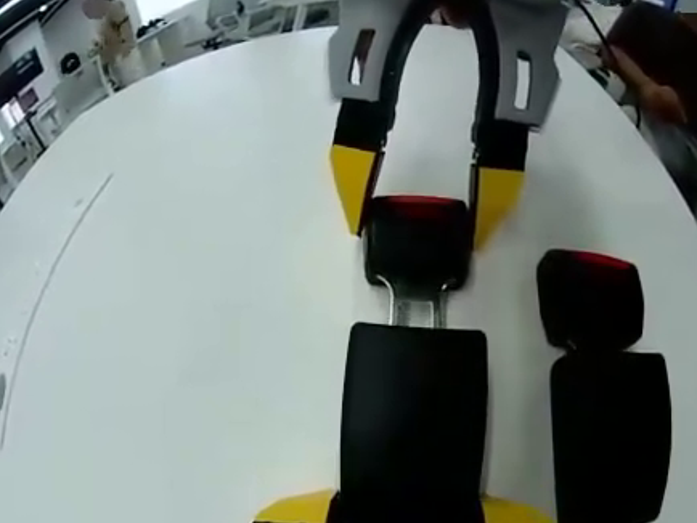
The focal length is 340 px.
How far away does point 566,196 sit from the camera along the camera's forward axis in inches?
7.75

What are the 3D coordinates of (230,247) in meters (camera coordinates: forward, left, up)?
(0.198, 0.071, 0.010)

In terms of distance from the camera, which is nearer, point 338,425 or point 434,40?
point 338,425

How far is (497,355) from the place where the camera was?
139mm

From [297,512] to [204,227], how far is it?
18.4cm

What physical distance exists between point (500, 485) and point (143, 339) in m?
0.198

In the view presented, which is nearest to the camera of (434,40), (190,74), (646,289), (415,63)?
(646,289)

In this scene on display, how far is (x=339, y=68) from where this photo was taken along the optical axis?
0.462ft

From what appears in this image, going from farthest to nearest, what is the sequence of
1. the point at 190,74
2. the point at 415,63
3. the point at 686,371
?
the point at 190,74
the point at 415,63
the point at 686,371

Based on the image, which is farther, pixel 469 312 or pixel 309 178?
pixel 309 178

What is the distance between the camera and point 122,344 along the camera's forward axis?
169 millimetres

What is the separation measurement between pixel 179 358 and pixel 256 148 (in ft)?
0.571

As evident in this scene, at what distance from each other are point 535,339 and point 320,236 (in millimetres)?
126

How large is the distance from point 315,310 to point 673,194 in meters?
0.320

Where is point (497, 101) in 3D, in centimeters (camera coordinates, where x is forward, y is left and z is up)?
(13.2, -6.2, 7.6)

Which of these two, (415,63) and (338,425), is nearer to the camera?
(338,425)

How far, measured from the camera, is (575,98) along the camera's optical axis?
11.74 inches

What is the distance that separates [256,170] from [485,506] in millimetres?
242

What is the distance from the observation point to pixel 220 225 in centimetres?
21.1

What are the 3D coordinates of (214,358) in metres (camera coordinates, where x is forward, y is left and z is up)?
(0.156, 0.068, -0.045)

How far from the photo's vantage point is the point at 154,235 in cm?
21.9

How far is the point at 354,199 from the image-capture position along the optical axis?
0.560 ft

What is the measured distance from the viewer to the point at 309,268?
0.590 feet
